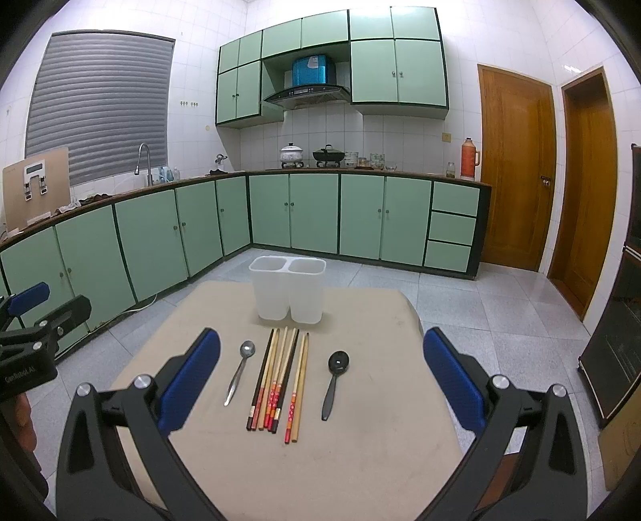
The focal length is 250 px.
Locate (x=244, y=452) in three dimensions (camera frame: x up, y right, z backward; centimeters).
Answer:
(-24.4, -10.1, -23.3)

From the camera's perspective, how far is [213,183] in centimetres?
180.2

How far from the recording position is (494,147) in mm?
1675

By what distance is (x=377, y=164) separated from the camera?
5.941 feet

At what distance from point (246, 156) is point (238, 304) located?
2.656 meters

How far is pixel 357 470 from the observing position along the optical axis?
21.5cm

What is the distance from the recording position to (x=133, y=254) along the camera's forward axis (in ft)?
4.040

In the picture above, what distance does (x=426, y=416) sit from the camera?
0.926 feet

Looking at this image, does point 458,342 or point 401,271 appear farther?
point 401,271

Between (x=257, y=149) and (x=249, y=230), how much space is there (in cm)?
104.1

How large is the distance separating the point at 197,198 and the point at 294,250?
1006 millimetres

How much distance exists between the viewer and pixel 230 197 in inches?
80.25

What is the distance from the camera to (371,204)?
185.0cm

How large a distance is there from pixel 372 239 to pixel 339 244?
0.294 m

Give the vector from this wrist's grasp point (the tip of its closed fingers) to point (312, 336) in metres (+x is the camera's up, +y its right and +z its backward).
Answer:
(-0.109, -0.021, -0.337)

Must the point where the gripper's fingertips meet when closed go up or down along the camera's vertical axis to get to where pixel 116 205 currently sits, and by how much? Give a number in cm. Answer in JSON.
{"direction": "up", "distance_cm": 37.8}

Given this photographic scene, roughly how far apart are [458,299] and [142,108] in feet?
9.733

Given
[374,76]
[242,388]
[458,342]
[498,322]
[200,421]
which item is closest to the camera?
[200,421]

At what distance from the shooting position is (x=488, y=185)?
1.434 metres

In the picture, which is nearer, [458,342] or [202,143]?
[458,342]

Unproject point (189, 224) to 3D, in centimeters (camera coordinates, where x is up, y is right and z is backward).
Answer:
(28.3, -99.1, -162.7)

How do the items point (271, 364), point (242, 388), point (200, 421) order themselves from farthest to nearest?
point (271, 364), point (242, 388), point (200, 421)

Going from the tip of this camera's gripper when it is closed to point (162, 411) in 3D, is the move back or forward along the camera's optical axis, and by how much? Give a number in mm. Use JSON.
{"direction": "back", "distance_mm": 72}

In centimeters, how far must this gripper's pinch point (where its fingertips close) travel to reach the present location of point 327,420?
24.4

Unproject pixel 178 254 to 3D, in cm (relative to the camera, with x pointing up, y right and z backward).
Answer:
(5.7, -105.2, -156.6)

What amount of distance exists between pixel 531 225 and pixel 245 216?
2861mm
